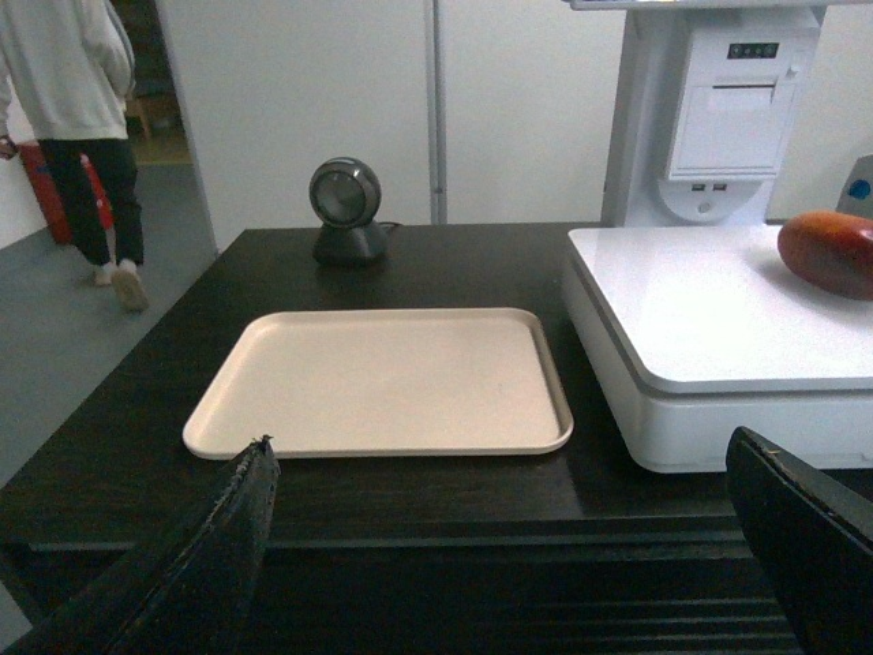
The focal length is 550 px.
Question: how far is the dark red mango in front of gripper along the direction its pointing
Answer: Roughly 313 mm.

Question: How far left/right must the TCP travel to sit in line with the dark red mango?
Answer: Right by 283 mm.

